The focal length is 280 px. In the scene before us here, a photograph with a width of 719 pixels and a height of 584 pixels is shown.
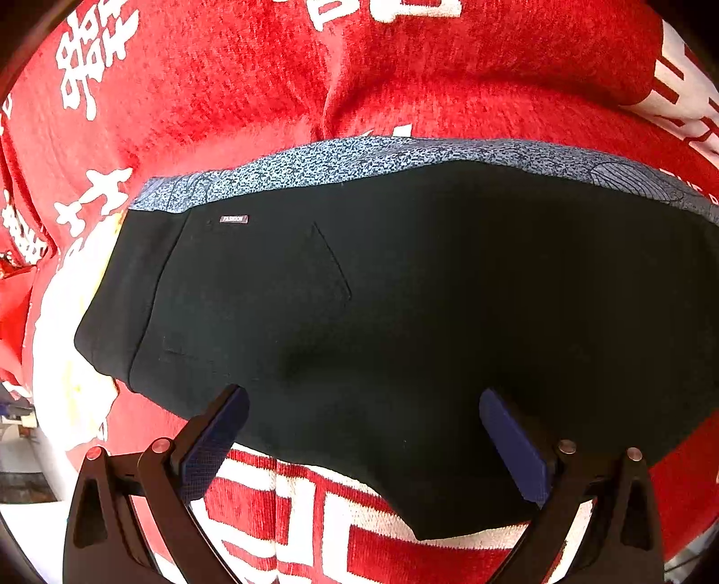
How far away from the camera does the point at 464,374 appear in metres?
0.11

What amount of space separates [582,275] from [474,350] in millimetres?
68

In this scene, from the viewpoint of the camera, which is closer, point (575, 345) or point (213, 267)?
point (575, 345)

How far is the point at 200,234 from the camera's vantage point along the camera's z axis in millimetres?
164

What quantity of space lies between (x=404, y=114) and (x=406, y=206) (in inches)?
4.10

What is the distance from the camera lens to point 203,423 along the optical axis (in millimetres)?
78

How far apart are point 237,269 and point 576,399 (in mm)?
188

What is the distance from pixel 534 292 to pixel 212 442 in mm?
142

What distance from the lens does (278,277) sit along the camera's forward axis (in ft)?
0.46

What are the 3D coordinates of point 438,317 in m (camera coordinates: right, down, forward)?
(0.033, 0.005, 0.117)

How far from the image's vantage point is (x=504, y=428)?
8.1 cm

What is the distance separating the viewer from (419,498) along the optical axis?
0.10 metres

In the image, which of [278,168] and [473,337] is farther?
[278,168]

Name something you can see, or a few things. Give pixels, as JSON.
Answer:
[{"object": "red blanket", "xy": [233, 90]}]

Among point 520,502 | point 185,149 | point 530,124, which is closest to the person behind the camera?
point 520,502

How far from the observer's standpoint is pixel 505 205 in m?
0.12

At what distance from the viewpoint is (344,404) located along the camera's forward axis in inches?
4.54

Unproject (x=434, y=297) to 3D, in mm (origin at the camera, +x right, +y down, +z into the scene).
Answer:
(32, -3, 119)
